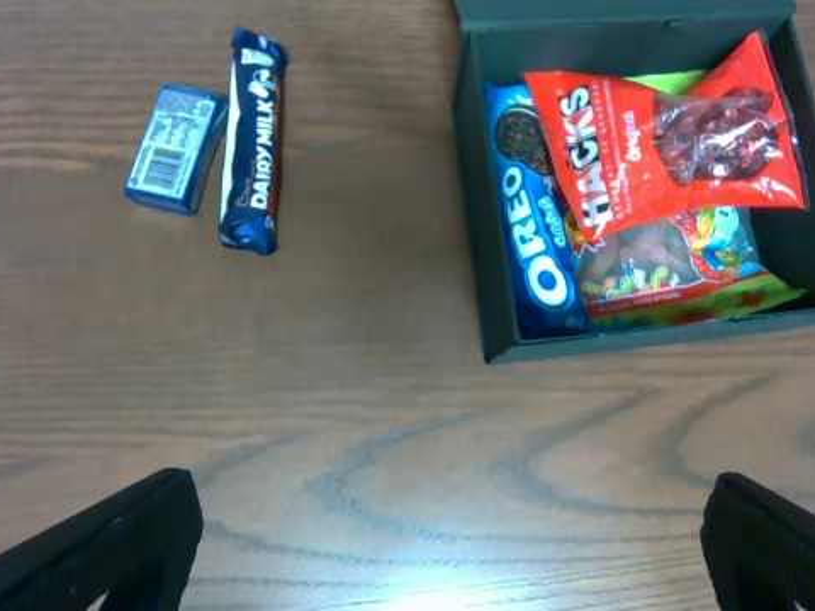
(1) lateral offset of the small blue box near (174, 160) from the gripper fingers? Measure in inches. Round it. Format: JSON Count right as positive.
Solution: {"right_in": -7}
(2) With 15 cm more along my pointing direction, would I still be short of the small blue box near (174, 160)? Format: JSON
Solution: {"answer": true}
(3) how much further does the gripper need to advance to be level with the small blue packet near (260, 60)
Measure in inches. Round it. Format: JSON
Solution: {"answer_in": 12}
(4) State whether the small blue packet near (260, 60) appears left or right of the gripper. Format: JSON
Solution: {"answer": "left"}
